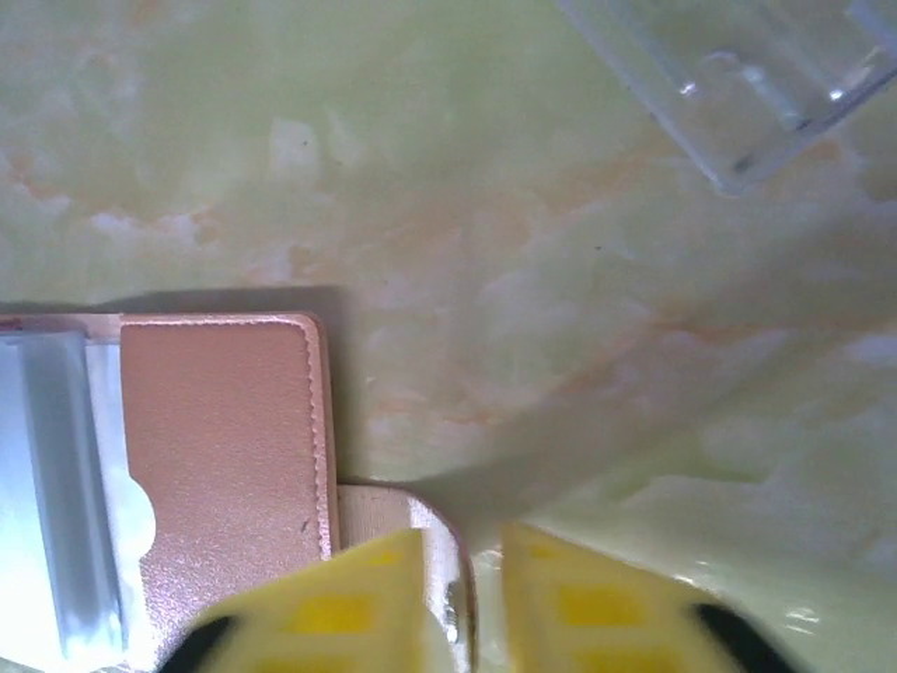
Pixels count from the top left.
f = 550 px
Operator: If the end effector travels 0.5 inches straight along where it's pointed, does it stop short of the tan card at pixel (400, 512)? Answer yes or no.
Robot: yes
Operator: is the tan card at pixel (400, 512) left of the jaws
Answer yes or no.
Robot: yes
